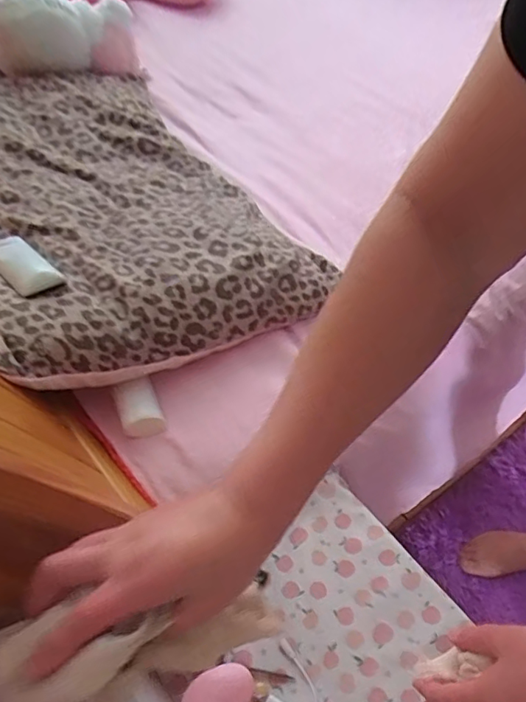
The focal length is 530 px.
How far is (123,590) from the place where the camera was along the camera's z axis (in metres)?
0.301

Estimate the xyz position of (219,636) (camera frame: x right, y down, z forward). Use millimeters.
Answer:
(-32, 205, 350)

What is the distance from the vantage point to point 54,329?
1.874 feet

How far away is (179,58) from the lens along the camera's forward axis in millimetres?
1145

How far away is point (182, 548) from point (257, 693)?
0.841 ft

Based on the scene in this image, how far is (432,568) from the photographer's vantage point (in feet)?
3.091

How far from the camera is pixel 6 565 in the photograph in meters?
0.398

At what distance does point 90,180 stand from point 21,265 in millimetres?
209

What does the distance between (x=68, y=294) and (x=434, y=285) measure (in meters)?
0.411

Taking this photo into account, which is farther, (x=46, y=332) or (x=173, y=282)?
(x=173, y=282)

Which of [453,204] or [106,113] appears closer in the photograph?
[453,204]

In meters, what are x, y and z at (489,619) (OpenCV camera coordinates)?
(0.429, 0.504, 0.864)

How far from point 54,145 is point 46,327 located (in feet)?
1.252

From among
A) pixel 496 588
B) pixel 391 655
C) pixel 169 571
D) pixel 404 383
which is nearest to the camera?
pixel 169 571

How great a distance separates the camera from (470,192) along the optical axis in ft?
1.019

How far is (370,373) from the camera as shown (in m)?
0.330

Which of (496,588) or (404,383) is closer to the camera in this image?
(404,383)

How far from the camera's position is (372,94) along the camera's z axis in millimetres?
1057

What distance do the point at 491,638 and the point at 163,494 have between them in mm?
363

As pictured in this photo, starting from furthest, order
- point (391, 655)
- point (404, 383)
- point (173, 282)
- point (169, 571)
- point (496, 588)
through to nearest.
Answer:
point (496, 588) → point (173, 282) → point (391, 655) → point (404, 383) → point (169, 571)

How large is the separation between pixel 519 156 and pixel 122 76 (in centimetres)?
89.8

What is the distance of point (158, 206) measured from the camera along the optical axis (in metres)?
0.763

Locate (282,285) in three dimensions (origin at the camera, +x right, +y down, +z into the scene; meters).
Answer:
(0.029, -0.068, 0.684)
